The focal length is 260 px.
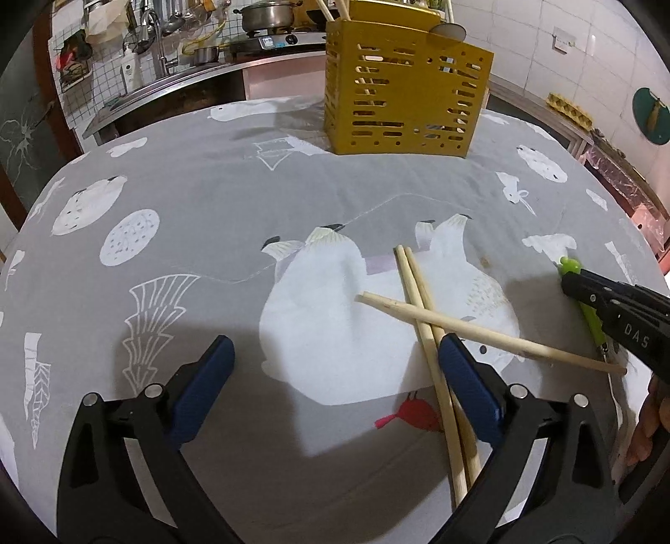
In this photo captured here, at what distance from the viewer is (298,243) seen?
158 millimetres

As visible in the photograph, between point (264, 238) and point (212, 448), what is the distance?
125 mm

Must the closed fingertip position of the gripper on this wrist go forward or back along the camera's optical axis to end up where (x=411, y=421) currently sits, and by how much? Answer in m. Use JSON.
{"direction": "back", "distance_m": 0.033}

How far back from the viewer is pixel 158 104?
620mm

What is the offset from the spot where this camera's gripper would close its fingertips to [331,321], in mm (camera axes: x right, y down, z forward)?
(-1, -7, -3)

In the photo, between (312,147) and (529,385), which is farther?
(312,147)

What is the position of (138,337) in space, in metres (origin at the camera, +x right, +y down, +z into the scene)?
(-0.112, 0.040, 0.112)

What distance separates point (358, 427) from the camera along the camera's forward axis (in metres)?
0.097

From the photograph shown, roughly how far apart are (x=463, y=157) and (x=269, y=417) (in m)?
0.292

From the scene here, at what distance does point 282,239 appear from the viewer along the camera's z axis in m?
0.160

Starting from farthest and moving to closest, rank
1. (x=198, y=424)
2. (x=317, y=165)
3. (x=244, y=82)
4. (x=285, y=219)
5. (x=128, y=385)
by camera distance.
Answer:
(x=244, y=82) → (x=317, y=165) → (x=285, y=219) → (x=128, y=385) → (x=198, y=424)

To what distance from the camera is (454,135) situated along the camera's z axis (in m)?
0.224

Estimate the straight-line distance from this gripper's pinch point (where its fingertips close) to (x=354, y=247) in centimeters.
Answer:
5.6

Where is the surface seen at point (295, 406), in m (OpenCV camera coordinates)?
(-0.017, 0.062, 0.101)

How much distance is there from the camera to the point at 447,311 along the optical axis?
0.132m

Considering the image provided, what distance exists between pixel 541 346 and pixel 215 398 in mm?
177

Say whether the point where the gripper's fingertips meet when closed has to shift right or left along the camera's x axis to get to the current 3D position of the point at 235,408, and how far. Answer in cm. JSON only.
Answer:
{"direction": "left", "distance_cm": 4.5}

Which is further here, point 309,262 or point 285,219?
point 285,219

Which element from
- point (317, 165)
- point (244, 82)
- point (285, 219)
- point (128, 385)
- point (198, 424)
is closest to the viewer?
point (198, 424)

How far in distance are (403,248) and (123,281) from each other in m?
0.189

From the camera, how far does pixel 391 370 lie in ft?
0.370

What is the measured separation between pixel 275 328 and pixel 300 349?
0.67 inches

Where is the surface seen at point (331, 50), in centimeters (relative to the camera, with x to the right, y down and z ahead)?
(-0.3, -19.8, 17.5)

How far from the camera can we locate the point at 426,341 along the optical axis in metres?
0.120

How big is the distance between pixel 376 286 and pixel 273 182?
0.118 m

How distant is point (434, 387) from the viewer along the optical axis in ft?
0.353

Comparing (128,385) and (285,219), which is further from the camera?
(285,219)
